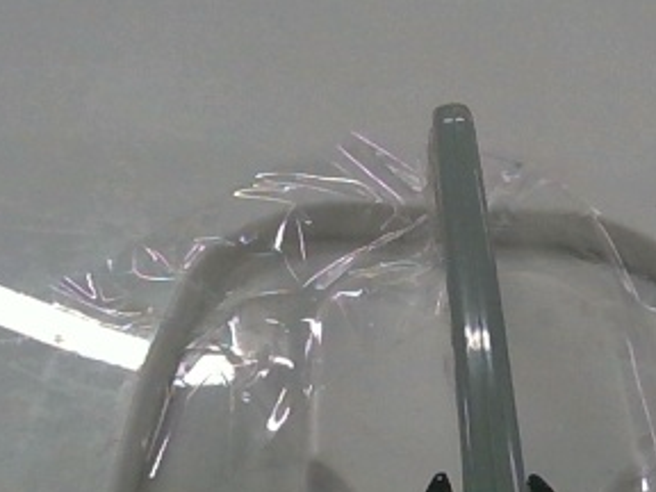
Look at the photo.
What distance separates the point at (x=395, y=413) from the point at (x=17, y=320), in cm? Around 6.1 cm.
Could you estimate how far the point at (x=121, y=210) is from the camera, in cm? Around 16.5 cm.
For this image, is the point at (x=333, y=317) less than 29 cm away from the camera? Return a boolean. True
